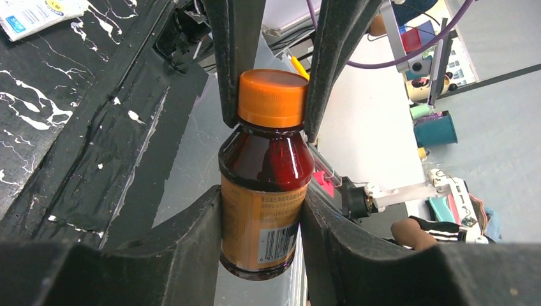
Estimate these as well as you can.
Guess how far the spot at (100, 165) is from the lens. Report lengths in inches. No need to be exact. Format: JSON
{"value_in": 14}
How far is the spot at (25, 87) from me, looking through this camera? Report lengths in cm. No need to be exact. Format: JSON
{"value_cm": 30}
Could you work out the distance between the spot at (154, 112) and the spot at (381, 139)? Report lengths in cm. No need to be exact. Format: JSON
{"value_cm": 183}
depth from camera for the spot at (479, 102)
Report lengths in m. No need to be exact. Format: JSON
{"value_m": 2.37}
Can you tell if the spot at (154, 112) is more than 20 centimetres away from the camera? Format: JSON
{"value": true}
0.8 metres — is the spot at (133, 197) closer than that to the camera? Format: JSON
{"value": true}
